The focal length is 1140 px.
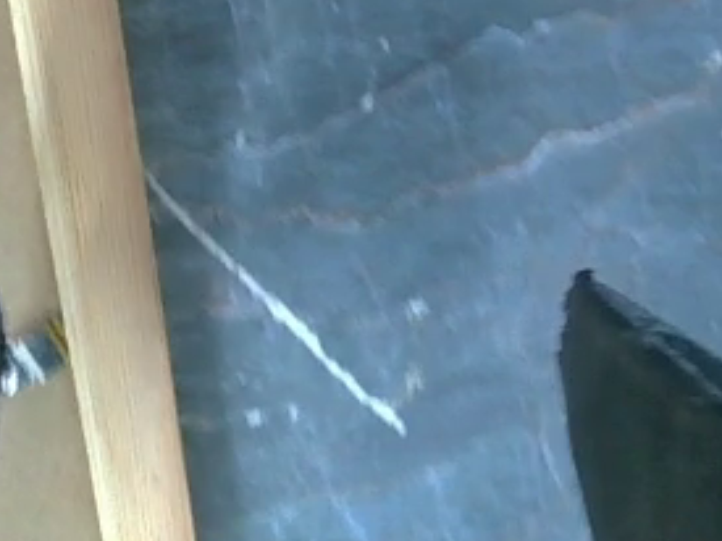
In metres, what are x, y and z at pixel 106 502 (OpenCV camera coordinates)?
(-0.044, 0.039, 0.196)

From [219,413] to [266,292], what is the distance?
0.024 meters

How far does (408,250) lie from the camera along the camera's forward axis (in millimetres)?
202

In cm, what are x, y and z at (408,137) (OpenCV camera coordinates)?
(0.8, -2.3, 19.4)

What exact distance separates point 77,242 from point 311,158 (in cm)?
4.2

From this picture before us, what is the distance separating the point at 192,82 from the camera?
0.183 metres

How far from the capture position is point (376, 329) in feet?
0.675

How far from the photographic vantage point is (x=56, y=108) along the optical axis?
0.169 m

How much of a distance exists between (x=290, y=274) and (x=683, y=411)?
0.102m

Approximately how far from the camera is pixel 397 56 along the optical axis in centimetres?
18.9

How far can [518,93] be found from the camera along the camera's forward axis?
0.644 ft

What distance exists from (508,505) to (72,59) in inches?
4.71

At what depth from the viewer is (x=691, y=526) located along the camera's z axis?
4.12 inches

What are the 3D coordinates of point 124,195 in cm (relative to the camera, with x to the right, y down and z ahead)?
(-3.8, -1.2, 17.9)

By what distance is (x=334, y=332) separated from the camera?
204 millimetres

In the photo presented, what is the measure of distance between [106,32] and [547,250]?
8.8cm

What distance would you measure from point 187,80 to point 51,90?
0.024 m

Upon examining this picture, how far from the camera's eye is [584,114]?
200 mm
